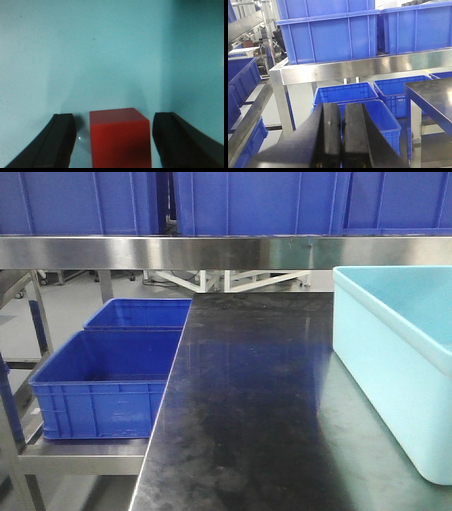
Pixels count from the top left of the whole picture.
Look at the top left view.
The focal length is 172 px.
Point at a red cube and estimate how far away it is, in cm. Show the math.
Pixel: (120, 140)
Opposite edges: (91, 140), (149, 137)
Span in the image = sqrt((149 - 91)^2 + (140 - 137)^2) = 58 px
Actual span: about 3.8 cm
Distance from the camera = focal length * actual span / span in the image = 172 * 3.8 / 58 = 11.3 cm
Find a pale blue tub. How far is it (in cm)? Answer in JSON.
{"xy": [105, 52], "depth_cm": 14.7}
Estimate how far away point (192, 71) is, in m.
0.160
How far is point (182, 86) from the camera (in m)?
0.158
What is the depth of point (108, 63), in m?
0.147
